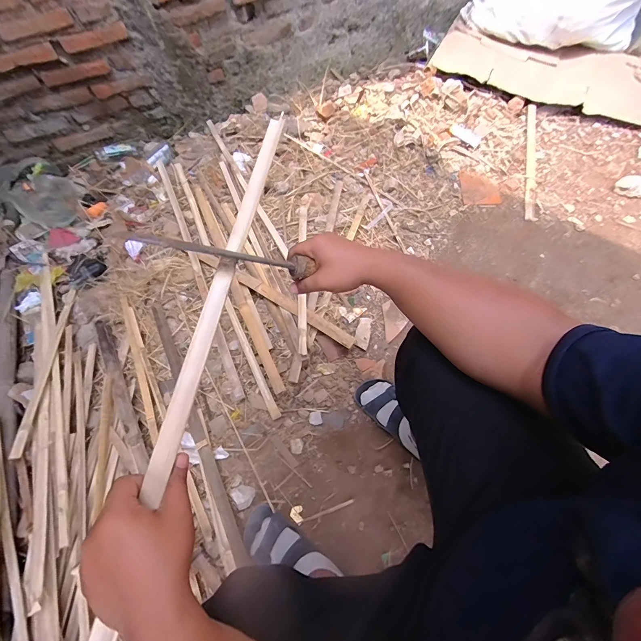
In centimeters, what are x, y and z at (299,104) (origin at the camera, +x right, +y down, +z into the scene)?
(-9.2, -93.5, 139.4)

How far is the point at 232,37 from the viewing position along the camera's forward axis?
1.216 meters

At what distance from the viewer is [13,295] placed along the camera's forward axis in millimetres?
986

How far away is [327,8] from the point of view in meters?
1.284

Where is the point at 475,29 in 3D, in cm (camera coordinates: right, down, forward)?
(69.7, -130.3, 144.7)

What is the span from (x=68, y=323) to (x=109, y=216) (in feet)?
1.295

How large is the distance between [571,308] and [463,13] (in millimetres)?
1505

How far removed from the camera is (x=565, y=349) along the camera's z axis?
1.040 ft

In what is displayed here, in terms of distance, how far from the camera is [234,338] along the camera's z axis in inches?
35.75

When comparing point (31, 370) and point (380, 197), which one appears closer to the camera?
point (31, 370)

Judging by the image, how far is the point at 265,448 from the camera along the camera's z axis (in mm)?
795

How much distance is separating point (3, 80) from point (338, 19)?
1.231 metres

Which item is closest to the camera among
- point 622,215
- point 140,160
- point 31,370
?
point 31,370

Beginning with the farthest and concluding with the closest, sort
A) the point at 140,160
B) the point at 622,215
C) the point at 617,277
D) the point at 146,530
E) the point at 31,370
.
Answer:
1. the point at 140,160
2. the point at 622,215
3. the point at 617,277
4. the point at 31,370
5. the point at 146,530

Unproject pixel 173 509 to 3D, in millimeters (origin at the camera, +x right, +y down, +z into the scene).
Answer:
(-142, 183, 312)

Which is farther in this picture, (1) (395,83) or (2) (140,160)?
(1) (395,83)

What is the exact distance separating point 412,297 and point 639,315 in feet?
3.042

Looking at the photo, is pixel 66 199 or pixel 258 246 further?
pixel 66 199

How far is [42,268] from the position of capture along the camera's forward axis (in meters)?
1.029

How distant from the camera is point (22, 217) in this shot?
1110mm

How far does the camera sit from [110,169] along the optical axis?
1.242 m

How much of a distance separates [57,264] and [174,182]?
0.469 metres

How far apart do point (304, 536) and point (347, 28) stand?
1852 mm
